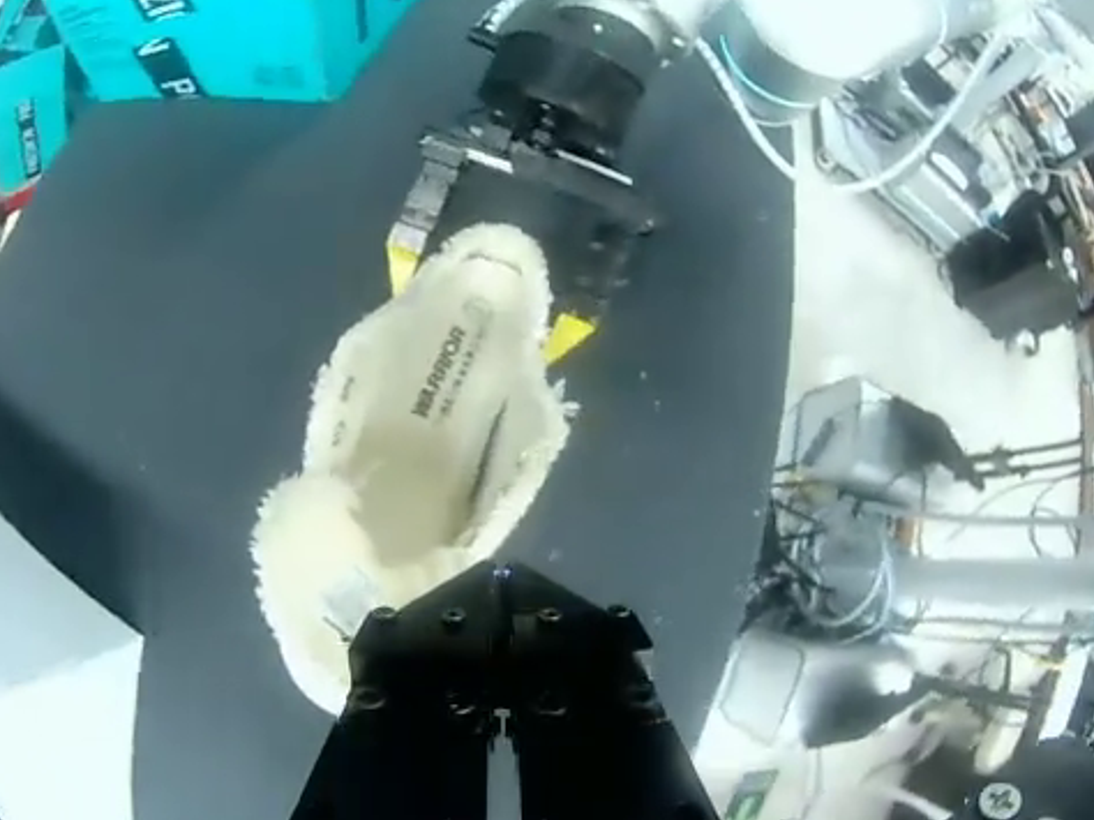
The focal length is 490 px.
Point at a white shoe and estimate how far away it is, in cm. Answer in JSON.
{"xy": [435, 433], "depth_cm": 24.8}
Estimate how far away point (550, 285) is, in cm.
24.9
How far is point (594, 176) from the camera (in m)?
0.229
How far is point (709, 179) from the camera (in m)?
0.338
